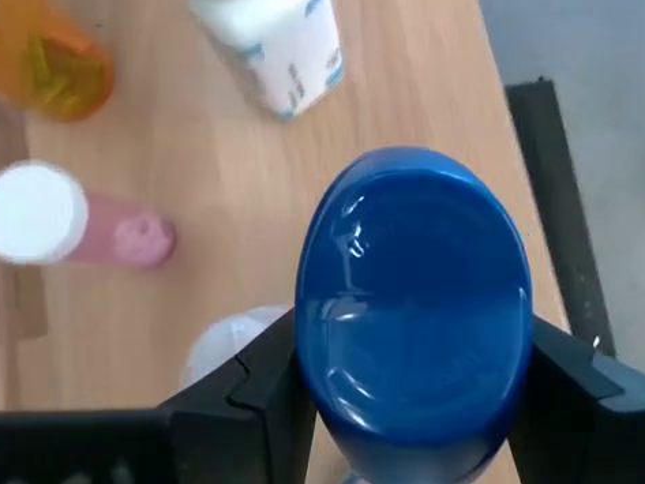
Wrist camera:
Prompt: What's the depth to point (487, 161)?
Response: 16.3 centimeters

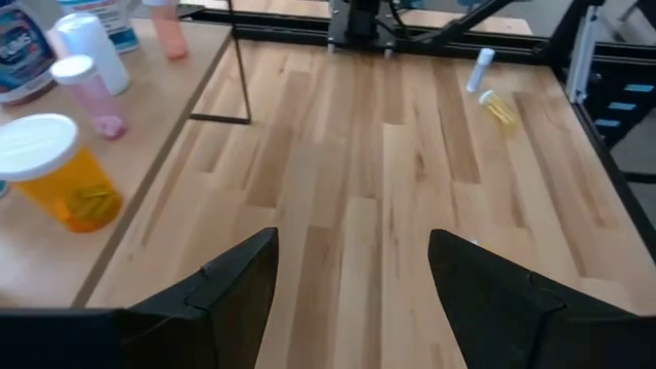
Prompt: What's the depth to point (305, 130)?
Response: 49.8 centimeters

